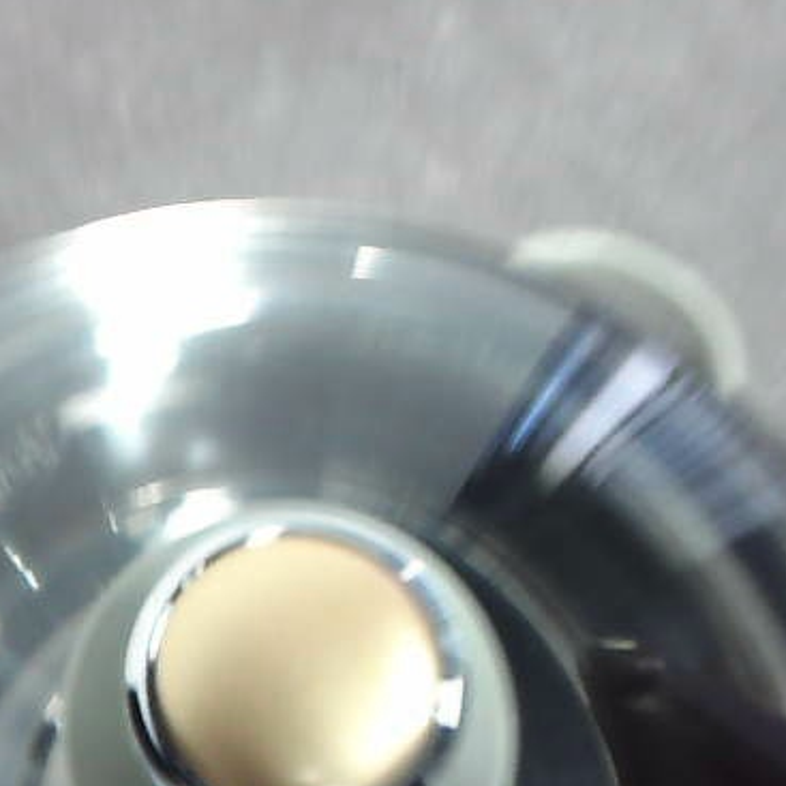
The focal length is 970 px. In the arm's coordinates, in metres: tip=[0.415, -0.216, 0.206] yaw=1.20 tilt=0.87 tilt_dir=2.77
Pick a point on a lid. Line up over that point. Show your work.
Lid: at (157, 382)
Going straight down, the gripper lands at: (270, 666)
Offset right in the picture ≈ -0.026 m
Offset up in the picture ≈ 0.089 m
Picture right, in the arm's axes = (cos(yaw), sin(yaw)) = (cos(1.20), sin(1.20)) = (0.362, 0.932)
Picture up, in the arm's axes = (-sin(yaw), cos(yaw)) = (-0.932, 0.362)
Move = offset right · picture right + offset up · picture up = -0.026 · (0.362, 0.932) + 0.089 · (-0.932, 0.362) = (-0.092, 0.008) m
New position = tip + move = (0.415, -0.216) + (-0.092, 0.008) = (0.323, -0.208) m
Distance to move = √((-0.092)² + 0.008²) = 0.092 m
Already lined up (within 0.02 m)? 0.092 ≥ 0.02, so no
